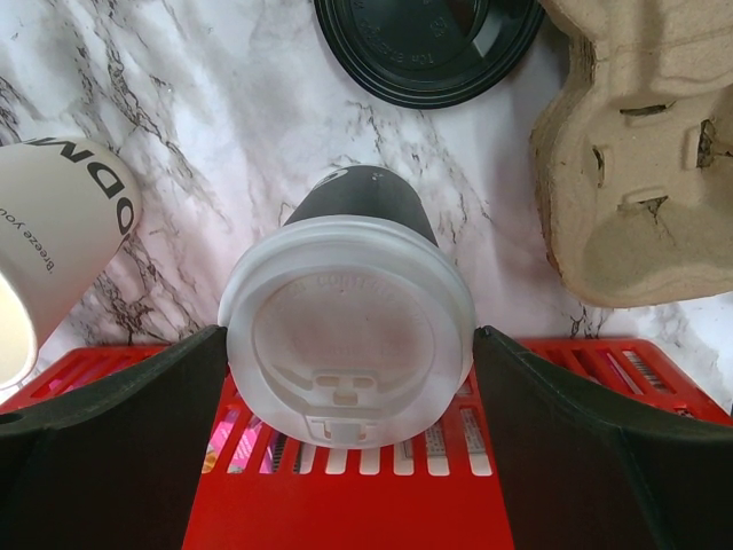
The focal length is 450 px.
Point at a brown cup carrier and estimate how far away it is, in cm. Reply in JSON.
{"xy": [632, 142], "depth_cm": 19.9}
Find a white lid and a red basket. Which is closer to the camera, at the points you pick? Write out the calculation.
White lid: at (347, 312), depth ≈ 14.4 cm
Red basket: at (426, 492), depth ≈ 18.2 cm
Comparison: 14.4 < 18.2
Closer to the camera: white lid
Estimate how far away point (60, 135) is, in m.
0.234
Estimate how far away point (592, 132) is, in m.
0.196
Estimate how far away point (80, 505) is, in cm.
7.3
